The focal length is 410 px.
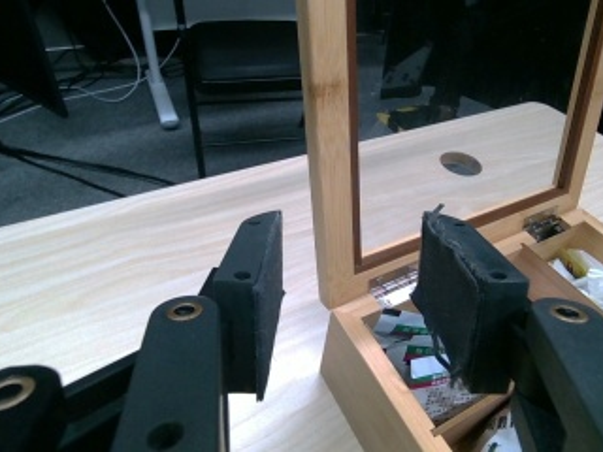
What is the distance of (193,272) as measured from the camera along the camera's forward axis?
34.1 centimetres

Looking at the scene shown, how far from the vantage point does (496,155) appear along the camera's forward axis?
0.262m

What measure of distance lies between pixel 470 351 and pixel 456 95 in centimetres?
18.7

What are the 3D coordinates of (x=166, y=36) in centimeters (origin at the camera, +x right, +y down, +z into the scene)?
(-62.3, -87.8, 190.4)

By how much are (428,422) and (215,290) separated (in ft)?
0.509

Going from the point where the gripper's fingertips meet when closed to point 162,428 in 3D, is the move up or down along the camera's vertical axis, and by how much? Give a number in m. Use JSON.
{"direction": "down", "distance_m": 0.018}

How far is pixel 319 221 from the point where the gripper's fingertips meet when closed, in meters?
0.101

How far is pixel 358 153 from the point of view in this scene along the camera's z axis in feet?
0.678

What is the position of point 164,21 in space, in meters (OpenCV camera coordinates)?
(-0.571, -0.857, 1.720)

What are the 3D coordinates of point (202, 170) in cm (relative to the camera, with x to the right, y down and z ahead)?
(-30.7, -17.3, 128.2)

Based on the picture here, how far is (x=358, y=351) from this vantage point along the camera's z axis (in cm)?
21.3

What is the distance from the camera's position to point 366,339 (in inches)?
8.50

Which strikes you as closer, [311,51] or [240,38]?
[311,51]

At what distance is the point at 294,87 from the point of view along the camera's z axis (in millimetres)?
1170

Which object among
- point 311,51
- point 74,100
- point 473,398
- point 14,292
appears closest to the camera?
point 311,51

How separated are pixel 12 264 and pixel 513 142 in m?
0.390

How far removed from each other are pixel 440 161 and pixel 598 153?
422mm

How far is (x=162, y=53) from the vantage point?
6.378 feet

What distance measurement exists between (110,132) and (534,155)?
1.641 meters

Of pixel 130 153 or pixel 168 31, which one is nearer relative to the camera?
pixel 130 153

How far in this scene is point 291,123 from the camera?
173.5 cm

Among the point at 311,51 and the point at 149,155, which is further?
the point at 149,155

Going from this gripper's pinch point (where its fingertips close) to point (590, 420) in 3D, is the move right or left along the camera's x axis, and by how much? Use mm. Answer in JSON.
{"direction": "right", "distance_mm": 20}

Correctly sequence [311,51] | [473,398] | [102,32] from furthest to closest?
[102,32], [473,398], [311,51]

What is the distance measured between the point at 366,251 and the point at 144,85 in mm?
1957

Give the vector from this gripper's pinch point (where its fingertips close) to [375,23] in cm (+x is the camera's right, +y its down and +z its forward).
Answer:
(1.9, -9.8, 7.0)

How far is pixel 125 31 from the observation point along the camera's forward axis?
1.883 metres
